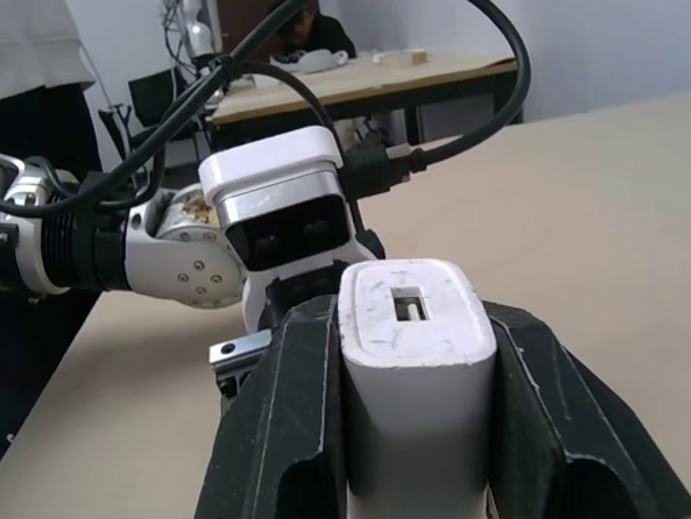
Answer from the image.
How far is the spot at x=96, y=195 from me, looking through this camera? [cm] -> 23.7 centimeters
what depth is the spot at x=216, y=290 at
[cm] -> 29.8 centimeters
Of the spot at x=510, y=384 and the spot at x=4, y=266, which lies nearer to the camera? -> the spot at x=510, y=384
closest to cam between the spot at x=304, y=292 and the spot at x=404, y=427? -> the spot at x=404, y=427
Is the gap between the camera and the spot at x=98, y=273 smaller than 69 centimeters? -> yes
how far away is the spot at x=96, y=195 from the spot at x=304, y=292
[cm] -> 10.4 centimeters
